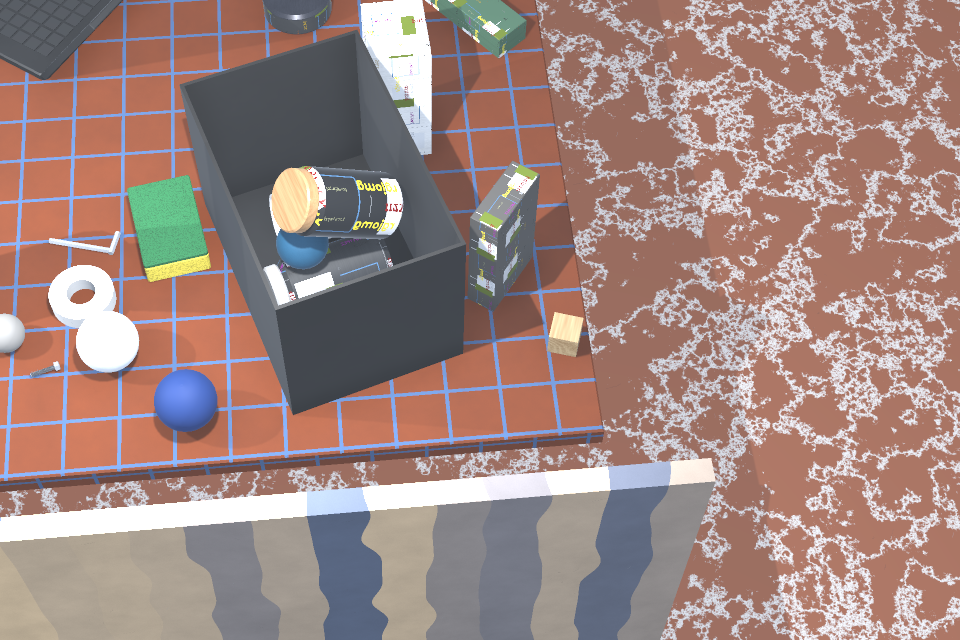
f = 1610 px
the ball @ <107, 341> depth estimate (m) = 1.71
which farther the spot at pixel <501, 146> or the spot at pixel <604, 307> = spot at pixel <604, 307>
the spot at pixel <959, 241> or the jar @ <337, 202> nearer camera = jar @ <337, 202>
